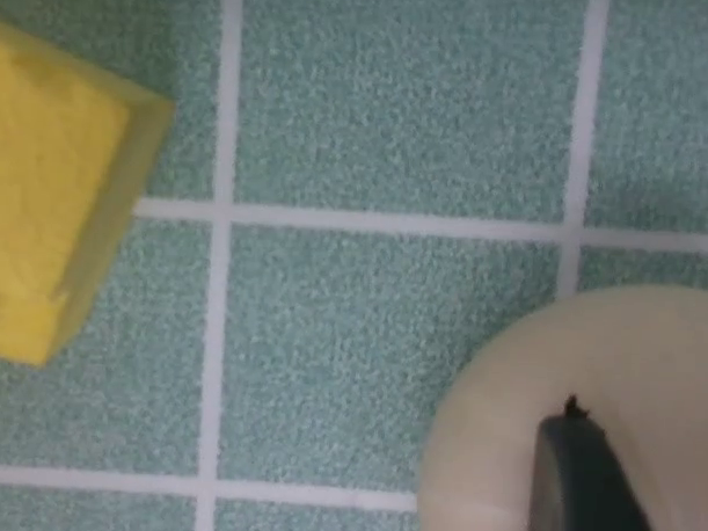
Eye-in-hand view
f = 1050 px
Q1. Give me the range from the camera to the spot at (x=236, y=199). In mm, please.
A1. 144 mm

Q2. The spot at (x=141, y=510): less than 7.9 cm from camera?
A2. nope

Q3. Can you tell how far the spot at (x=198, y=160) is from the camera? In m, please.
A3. 0.143 m

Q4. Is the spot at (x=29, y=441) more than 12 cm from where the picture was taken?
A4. yep

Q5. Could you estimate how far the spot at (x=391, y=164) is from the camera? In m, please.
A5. 0.143 m

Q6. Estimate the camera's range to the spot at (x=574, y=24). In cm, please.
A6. 14.1 cm

